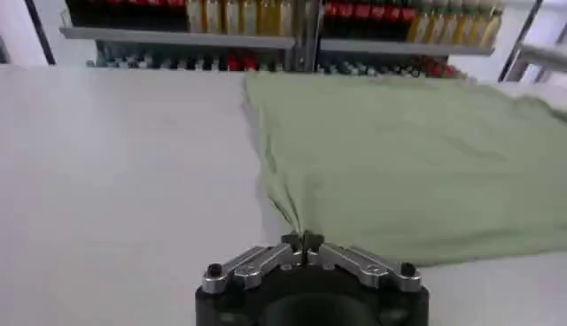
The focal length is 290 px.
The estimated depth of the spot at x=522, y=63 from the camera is 128.1cm.
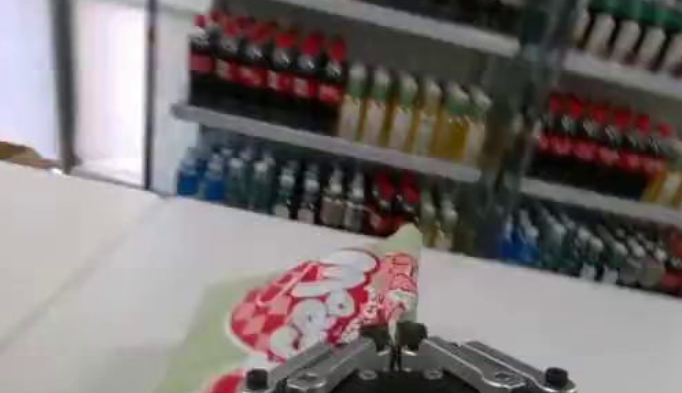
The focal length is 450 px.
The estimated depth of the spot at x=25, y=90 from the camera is 190.7cm.
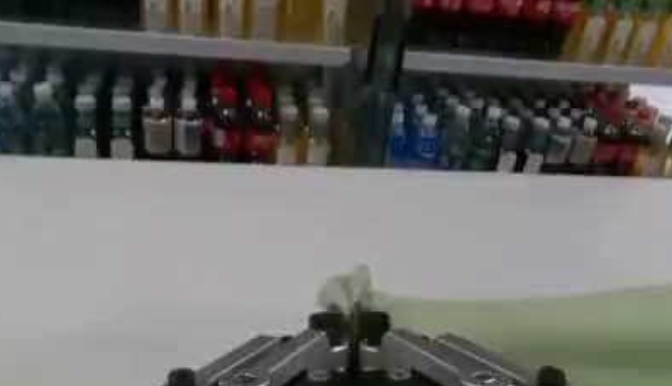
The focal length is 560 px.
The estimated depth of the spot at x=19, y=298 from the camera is 32.2cm.
